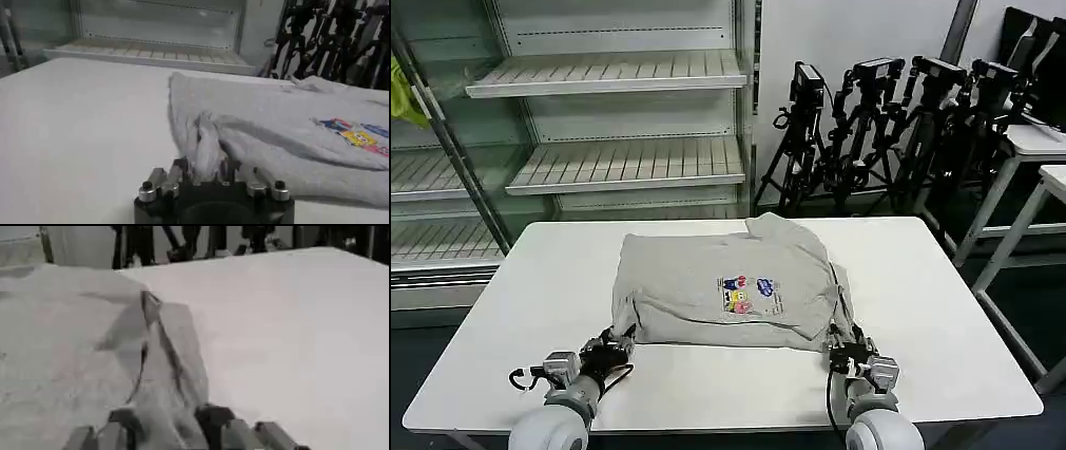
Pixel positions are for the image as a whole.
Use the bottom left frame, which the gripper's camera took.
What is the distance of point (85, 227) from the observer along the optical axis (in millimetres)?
1399

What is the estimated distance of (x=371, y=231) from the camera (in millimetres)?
1218

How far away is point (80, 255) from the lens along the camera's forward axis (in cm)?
143.2

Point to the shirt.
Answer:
(163,370)

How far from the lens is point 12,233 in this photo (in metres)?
0.851
